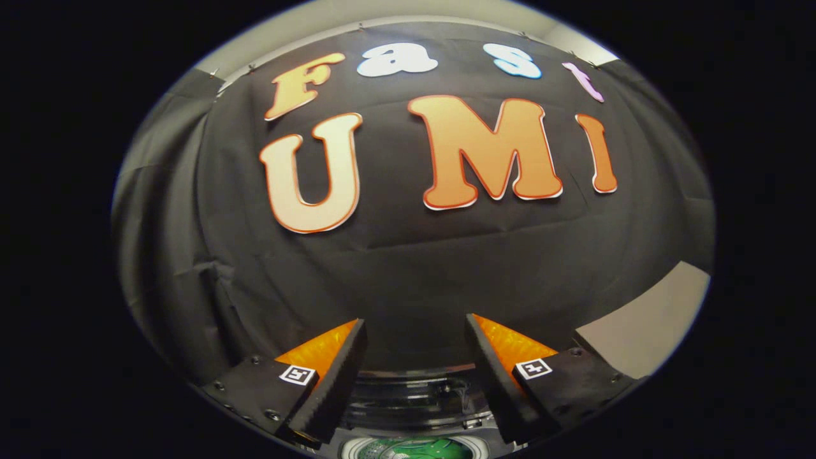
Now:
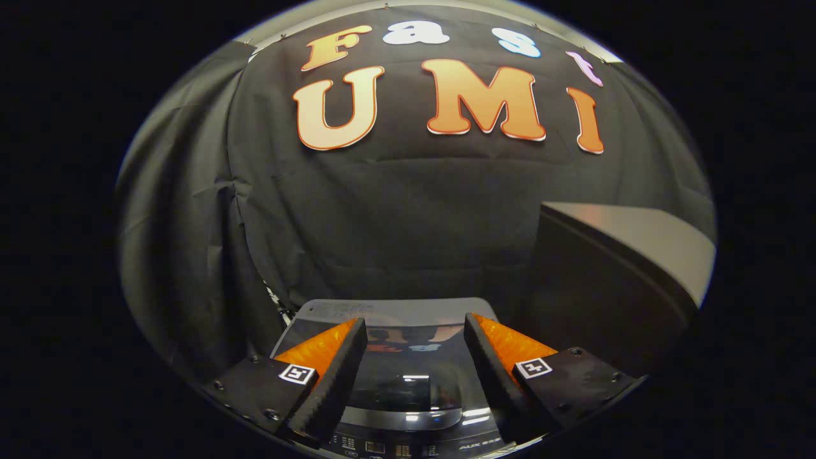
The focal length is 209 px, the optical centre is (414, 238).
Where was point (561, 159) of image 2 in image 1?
[577, 211]
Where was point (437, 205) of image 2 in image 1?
[443, 291]
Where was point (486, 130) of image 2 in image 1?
[496, 196]
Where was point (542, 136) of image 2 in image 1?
[559, 190]
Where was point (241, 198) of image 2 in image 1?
[226, 281]
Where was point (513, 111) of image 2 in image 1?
[526, 163]
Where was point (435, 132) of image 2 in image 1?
[434, 209]
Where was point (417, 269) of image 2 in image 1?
[427, 351]
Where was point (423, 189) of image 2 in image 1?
[426, 275]
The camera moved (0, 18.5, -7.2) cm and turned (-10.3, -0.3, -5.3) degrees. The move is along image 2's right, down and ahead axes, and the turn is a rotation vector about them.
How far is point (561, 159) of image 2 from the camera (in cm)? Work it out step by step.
Match in image 1: (577, 211)
Lens distortion: too large to triangulate
Depth ~ 51.6 cm
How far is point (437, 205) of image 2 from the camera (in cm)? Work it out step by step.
Match in image 1: (443, 291)
Lens distortion: too large to triangulate
Depth ~ 62.4 cm
